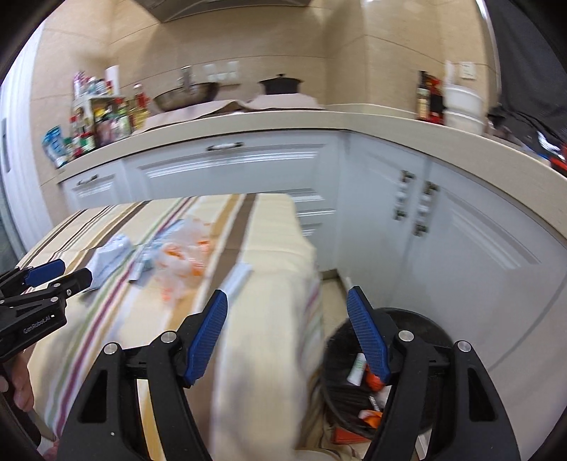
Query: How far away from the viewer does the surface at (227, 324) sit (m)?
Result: The depth is 0.186 m.
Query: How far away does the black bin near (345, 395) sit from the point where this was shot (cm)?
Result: Roughly 29.0 cm from the viewpoint.
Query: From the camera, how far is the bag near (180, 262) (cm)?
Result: It's 21.3 cm away.
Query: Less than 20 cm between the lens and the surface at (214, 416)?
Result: yep
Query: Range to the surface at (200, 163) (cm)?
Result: Roughly 65.3 cm.
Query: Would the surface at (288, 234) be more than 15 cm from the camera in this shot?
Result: yep
